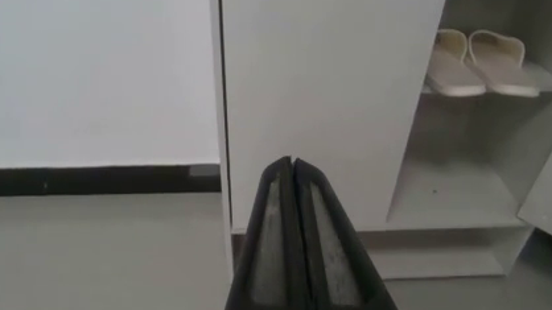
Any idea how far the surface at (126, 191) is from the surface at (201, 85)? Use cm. 28.2 centimetres
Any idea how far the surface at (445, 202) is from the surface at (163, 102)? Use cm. 51.7 centimetres
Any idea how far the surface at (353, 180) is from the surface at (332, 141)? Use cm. 7.6 centimetres
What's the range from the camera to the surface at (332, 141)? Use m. 0.557 metres
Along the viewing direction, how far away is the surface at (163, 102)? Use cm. 78.6 centimetres
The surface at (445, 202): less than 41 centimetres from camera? Nope
